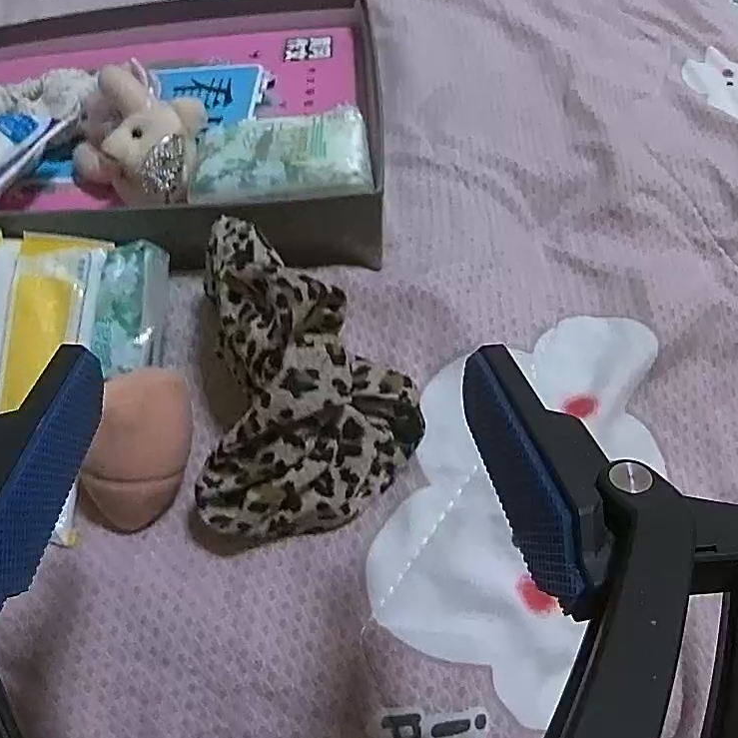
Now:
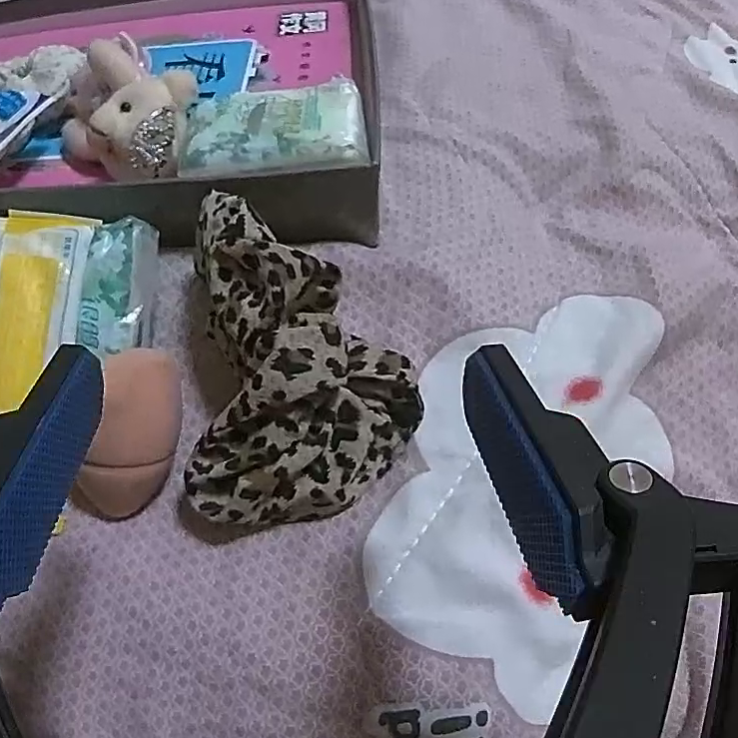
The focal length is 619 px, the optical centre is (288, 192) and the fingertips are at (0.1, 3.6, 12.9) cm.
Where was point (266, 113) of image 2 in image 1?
[273, 140]
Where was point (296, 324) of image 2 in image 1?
[303, 345]
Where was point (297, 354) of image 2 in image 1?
[303, 373]
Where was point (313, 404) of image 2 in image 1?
[319, 422]
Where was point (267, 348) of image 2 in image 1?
[275, 368]
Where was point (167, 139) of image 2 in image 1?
[177, 165]
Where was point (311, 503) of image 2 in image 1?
[316, 516]
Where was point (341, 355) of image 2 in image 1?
[345, 374]
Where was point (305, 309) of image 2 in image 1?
[311, 330]
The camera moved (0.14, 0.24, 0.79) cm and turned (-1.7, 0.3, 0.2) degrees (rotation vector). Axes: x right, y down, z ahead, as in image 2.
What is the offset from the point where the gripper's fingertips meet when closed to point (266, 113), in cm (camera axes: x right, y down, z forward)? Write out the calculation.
Match in image 1: (273, 140)
Lens distortion: small
With the camera's turn undone = (273, 140) rotated by (1.7, -0.3, -0.2) degrees = (269, 122)
Disparity in y = 122 − 113 = 9 px, too small to triangulate
Depth ≈ 25.3 cm
Right of the camera = (x − centre x) × depth / focal length = (266 − 288) × 25.3 / 619 = -0.9 cm
Down from the camera = (y − centre y) × depth / focal length = (113 − 192) × 25.3 / 619 = -3.2 cm
From the fingertips = (right, down, depth) − fingertips = (-0.9, -3.2, 25.3) − (0.1, 3.6, 12.9) = (-1.0, -6.8, 12.4) cm
If I closed now, would that point be between the fingertips? no
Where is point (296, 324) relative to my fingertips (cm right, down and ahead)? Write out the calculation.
Match in image 1: (303, 345)
Lens distortion: small
With the camera's turn undone = (303, 345) rotated by (1.7, -0.3, -0.2) degrees = (300, 326)
Disparity in x = 300 − 296 = 4 px, too small to triangulate
Depth ≈ 17.7 cm
Right of the camera = (x − centre x) × depth / focal length = (296 − 288) × 17.7 / 619 = 0.2 cm
Down from the camera = (y − centre y) × depth / focal length = (324 − 192) × 17.7 / 619 = 3.8 cm
From the fingertips = (right, down, depth) − fingertips = (0.2, 3.8, 17.7) − (0.1, 3.6, 12.9) = (0.1, 0.2, 4.8) cm
If I closed now, would that point be between the fingertips? no
